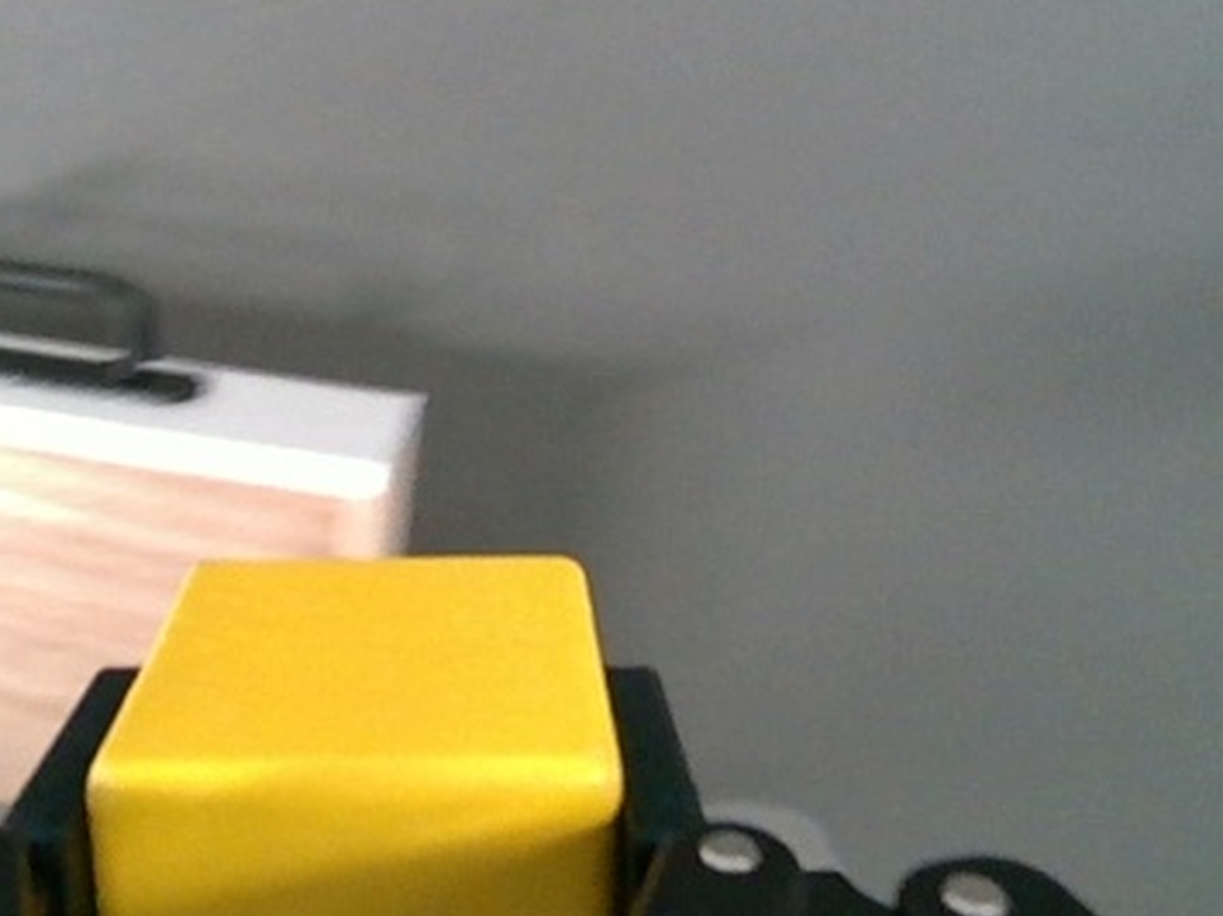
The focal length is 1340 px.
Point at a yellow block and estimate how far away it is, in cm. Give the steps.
Position in the image: (353, 779)
Opposite edges: (94, 831), (611, 831)
Size in pixels = 611 - 94 = 517 px
True size ≈ 4.5 cm
Depth = focal length × true size / size in pixels = 1340 × 4.5 / 517 = 11.7 cm
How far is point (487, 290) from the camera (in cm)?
53.1
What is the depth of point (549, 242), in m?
0.52
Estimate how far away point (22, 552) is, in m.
0.45
